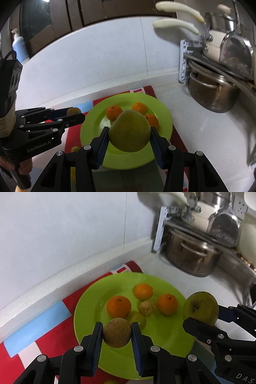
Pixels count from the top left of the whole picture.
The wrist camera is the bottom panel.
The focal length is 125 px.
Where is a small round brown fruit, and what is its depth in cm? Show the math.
Location: (116, 332)
Edges: (103, 332), (131, 332)
Apparent size = 131 - 103 = 28 px
True size: about 2.5 cm
Depth = focal length * true size / apparent size = 125 * 2.5 / 28 = 11.2 cm
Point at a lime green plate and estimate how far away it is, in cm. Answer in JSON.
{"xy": [171, 339], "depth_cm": 18.8}
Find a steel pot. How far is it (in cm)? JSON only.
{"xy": [191, 255], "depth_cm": 28.3}
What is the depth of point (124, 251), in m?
0.31
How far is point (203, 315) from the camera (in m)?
0.11
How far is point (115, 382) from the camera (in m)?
0.13
